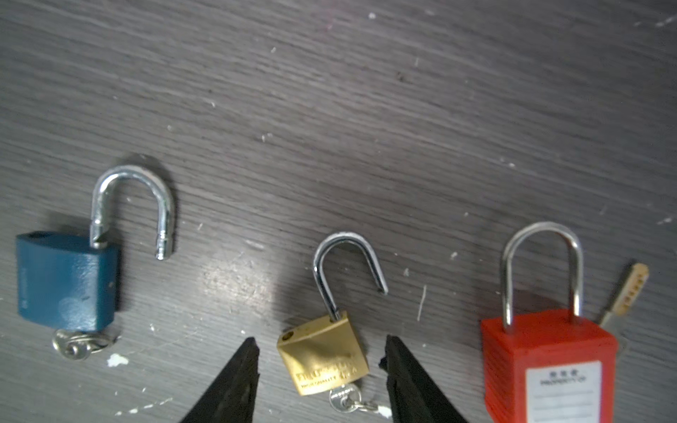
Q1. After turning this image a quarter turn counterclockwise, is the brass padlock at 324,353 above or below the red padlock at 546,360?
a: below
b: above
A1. a: below

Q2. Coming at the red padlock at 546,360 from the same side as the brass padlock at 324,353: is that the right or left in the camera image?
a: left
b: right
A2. a: left

